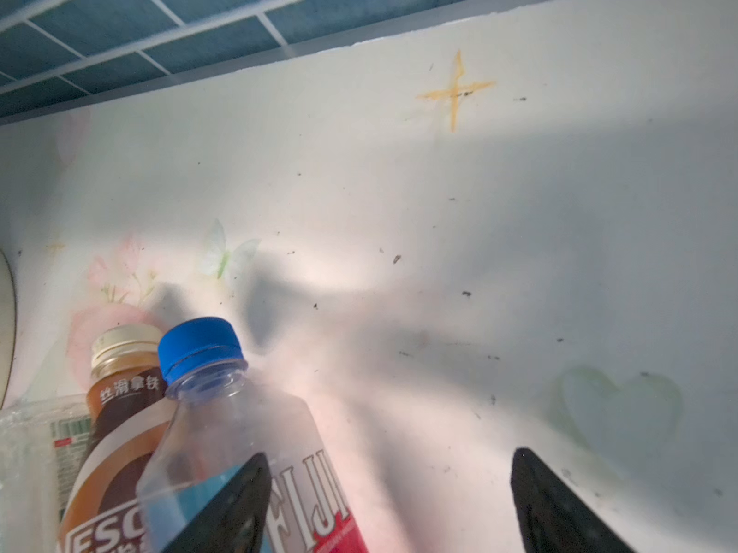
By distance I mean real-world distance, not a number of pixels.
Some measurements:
Q1. The spot at pixel (656, 25) from the spot at pixel (624, 85), distance?
A1. 24 millimeters.

Q2. Distance of the spot at pixel (624, 85) from the lens?
A2. 115 millimeters.

Q3. Determine whether the spot at pixel (656, 25) or the spot at pixel (466, 45) is closer to the camera.
A3. The spot at pixel (656, 25).

Q4. How far from the camera would you say the spot at pixel (622, 71) is?
A4. 116 millimeters.

